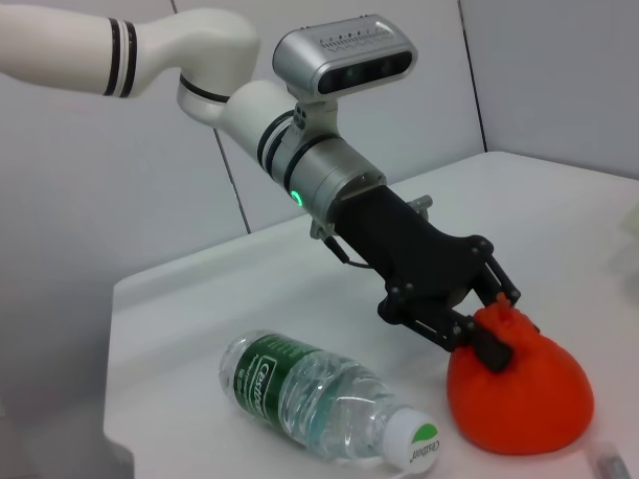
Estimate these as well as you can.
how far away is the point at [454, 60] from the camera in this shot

About 95.2 centimeters.

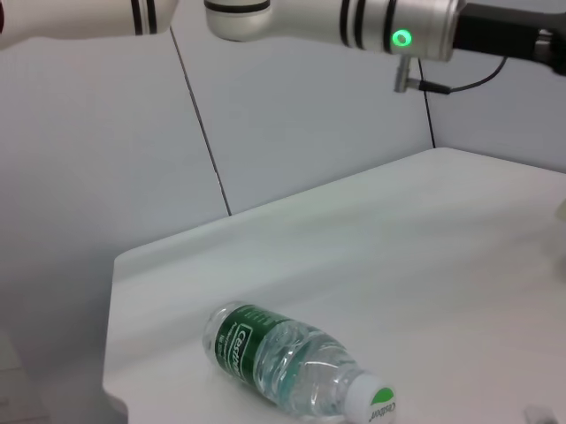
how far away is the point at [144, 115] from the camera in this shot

About 82.7 centimeters.

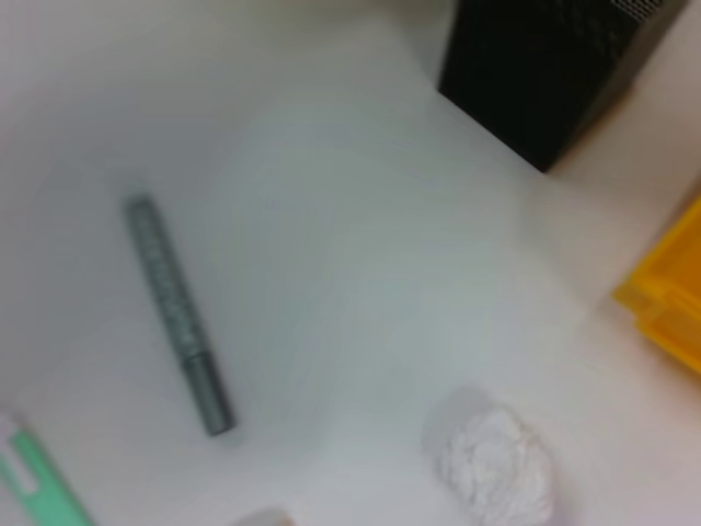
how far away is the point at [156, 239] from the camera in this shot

About 30.7 centimeters.

